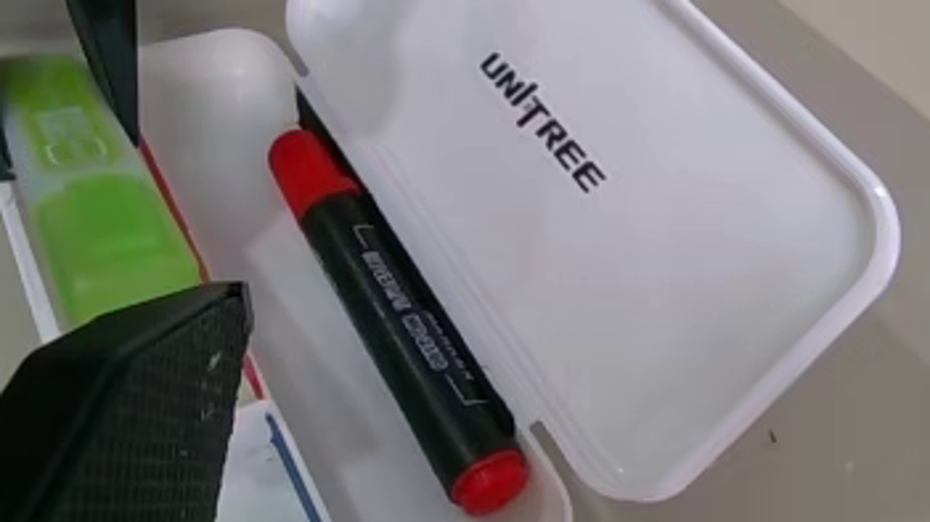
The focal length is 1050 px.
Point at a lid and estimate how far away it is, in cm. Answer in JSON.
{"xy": [647, 237], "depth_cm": 23.8}
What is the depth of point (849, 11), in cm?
41.7
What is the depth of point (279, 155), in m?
0.297
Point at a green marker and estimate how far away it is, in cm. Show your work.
Pixel: (109, 245)
Opposite edges: (19, 201), (140, 156)
Span in pixels = √((140 − 19)² + (201 − 156)²) = 129 px
Real span ≈ 3.1 cm
Distance from the camera = focal length × real span ÷ span in pixels = 1050 × 3.1 ÷ 129 = 25.2 cm
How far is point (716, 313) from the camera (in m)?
0.222
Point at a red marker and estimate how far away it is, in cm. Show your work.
Pixel: (441, 390)
Opposite edges: (360, 338), (425, 302)
Span in pixels = √((425 − 360)² + (338 − 302)²) = 74 px
Real span ≈ 1.8 cm
Distance from the camera = focal length × real span ÷ span in pixels = 1050 × 1.8 ÷ 74 = 25.5 cm
